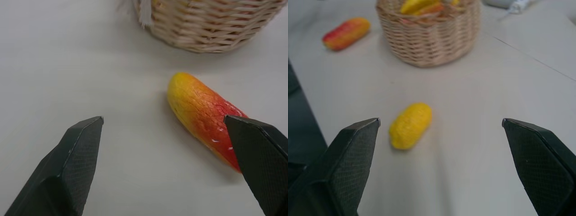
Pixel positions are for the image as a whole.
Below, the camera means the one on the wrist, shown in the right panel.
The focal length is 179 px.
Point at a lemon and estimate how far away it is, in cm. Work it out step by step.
Location: (409, 124)
Edges: (393, 146), (426, 104)
Span in the image = √((426 - 393)² + (146 - 104)²) = 53 px
True span ≈ 7.7 cm
Distance from the camera = focal length × true span / span in the image = 179 × 7.7 / 53 = 26.0 cm
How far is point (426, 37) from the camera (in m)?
0.297
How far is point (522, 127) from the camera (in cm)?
8.3
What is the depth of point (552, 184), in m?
0.062
